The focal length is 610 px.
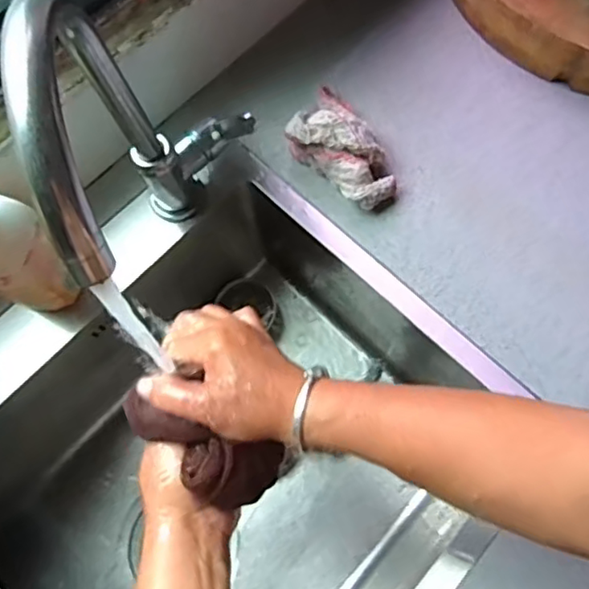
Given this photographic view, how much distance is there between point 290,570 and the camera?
0.726 meters

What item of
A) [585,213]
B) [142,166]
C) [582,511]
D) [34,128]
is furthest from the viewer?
[585,213]

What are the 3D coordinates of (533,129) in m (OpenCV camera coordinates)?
(0.254, -0.176, 0.620)

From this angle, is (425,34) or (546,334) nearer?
(546,334)

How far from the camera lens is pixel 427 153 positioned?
61.4cm

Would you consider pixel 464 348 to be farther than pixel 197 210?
No

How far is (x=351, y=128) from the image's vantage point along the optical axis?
1.860 ft

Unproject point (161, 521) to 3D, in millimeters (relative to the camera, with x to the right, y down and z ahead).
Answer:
(-85, 141, 427)

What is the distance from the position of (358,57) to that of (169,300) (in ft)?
1.205

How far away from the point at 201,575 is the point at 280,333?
1.319ft

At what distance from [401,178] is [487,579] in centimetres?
35.4

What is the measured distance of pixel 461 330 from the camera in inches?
22.32

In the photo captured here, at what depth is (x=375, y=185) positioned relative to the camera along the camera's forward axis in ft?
1.904

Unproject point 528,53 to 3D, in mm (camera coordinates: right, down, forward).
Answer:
(250, -258, 613)

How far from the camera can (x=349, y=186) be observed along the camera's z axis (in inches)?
22.93

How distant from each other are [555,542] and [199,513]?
224mm

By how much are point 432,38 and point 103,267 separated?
20.19 inches

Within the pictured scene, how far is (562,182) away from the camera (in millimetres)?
603

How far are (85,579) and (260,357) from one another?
47.8 cm

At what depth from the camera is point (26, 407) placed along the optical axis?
0.724 m

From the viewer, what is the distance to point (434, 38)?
0.661 m

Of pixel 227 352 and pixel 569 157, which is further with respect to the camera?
pixel 569 157

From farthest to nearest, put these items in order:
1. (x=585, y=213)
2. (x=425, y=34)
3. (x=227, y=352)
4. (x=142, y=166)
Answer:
(x=425, y=34)
(x=585, y=213)
(x=142, y=166)
(x=227, y=352)
